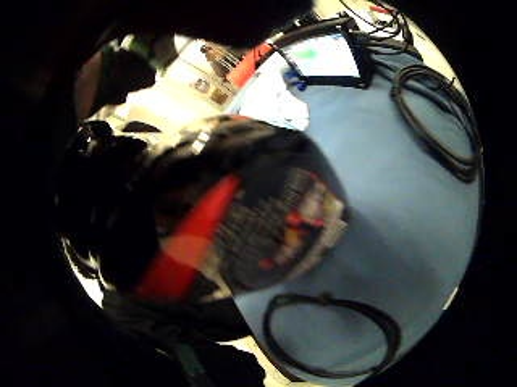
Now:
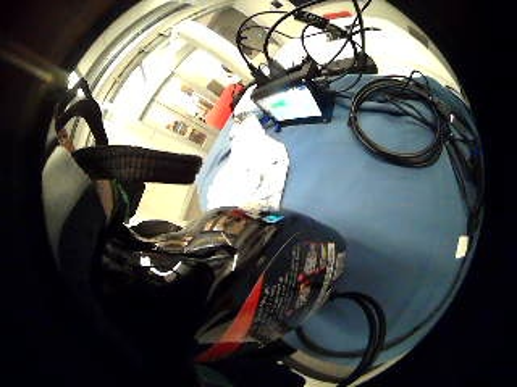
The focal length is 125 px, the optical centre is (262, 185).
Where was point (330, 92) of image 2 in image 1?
[370, 59]
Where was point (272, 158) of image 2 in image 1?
[287, 116]
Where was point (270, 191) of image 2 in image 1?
hidden
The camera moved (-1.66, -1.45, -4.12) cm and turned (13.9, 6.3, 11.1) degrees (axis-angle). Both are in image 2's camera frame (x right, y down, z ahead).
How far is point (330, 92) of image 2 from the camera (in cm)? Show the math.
Same point in image 1: (370, 59)
Lens distortion: too large to triangulate
Depth ≈ 21.1 cm
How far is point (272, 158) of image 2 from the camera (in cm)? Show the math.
Same point in image 1: (287, 116)
Lens distortion: too large to triangulate
Depth ≈ 24.7 cm
